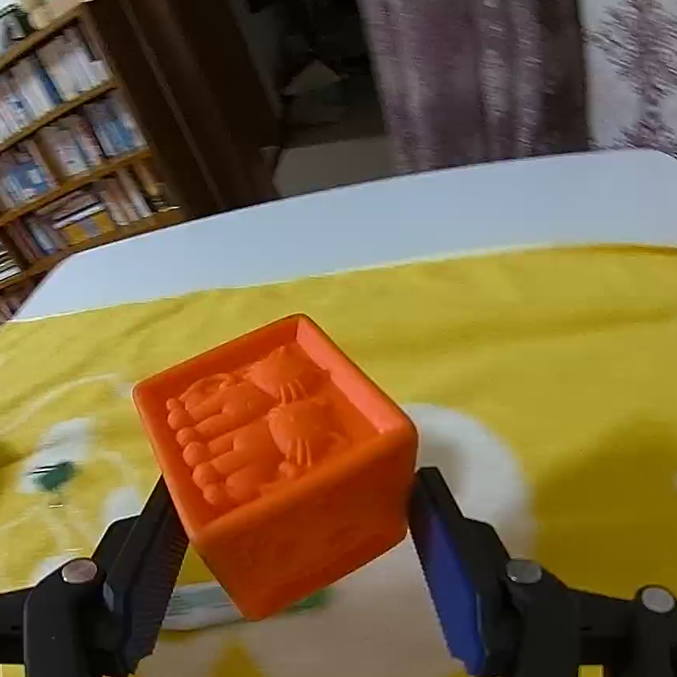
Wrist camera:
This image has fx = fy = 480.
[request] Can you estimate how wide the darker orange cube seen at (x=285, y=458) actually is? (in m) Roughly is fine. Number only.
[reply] 0.05
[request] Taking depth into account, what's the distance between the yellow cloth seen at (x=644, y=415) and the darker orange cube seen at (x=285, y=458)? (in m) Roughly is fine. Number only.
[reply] 0.20
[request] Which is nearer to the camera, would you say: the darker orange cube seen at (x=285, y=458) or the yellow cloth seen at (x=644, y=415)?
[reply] darker orange cube
